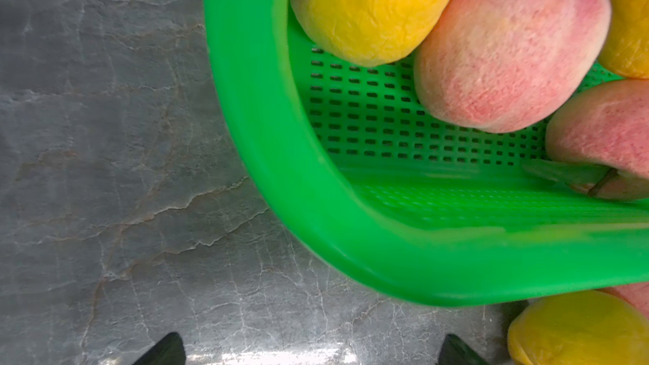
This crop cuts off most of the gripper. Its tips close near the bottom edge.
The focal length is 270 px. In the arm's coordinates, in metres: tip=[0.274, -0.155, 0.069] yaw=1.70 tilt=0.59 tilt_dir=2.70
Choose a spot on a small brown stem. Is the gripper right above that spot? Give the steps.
Small brown stem: at (611, 174)
Going straight down, the gripper lands at: (272, 295)
Offset right in the image: about 0.206 m
Offset up in the image: about 0.062 m
Image right, in the arm's axes = (cos(yaw), sin(yaw)) = (cos(1.70), sin(1.70)) = (-0.129, 0.992)
Image up, in the arm's axes = (-sin(yaw), cos(yaw)) = (-0.992, -0.129)
Move = offset right * image right + offset up * image up = 0.206 * (-0.129, 0.992) + 0.062 * (-0.992, -0.129) = (-0.088, 0.196) m
Goal = tip + move = (0.274, -0.155) + (-0.088, 0.196) = (0.186, 0.041) m
Length of the move = sqrt((-0.088)^2 + 0.196^2) = 0.215 m
Lined up (within 0.02 m)? 0.215 >= 0.02, so no
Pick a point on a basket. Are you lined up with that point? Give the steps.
Basket: at (343, 138)
Going straight down, the gripper lands at: (272, 295)
Offset right in the image: about 0.042 m
Offset up in the image: about 0.081 m
Image right, in the arm's axes = (cos(yaw), sin(yaw)) = (cos(1.70), sin(1.70)) = (-0.129, 0.992)
Image up, in the arm's axes = (-sin(yaw), cos(yaw)) = (-0.992, -0.129)
Move = offset right * image right + offset up * image up = 0.042 * (-0.129, 0.992) + 0.081 * (-0.992, -0.129) = (-0.086, 0.031) m
Goal = tip + move = (0.274, -0.155) + (-0.086, 0.031) = (0.188, -0.124) m
Length of the move = sqrt((-0.086)^2 + 0.031^2) = 0.091 m
Lined up (within 0.02 m)? 0.091 >= 0.02, so no
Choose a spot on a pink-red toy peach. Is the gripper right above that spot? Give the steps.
Pink-red toy peach: at (506, 55)
Going straight down, the gripper lands at: (272, 295)
Offset right in the image: about 0.084 m
Offset up in the image: about 0.104 m
Image right, in the arm's axes = (cos(yaw), sin(yaw)) = (cos(1.70), sin(1.70)) = (-0.129, 0.992)
Image up, in the arm's axes = (-sin(yaw), cos(yaw)) = (-0.992, -0.129)
Move = offset right * image right + offset up * image up = 0.084 * (-0.129, 0.992) + 0.104 * (-0.992, -0.129) = (-0.114, 0.070) m
Goal = tip + move = (0.274, -0.155) + (-0.114, 0.070) = (0.160, -0.085) m
Length of the move = sqrt((-0.114)^2 + 0.070^2) = 0.134 m
Lined up (within 0.02 m)? 0.134 >= 0.02, so no
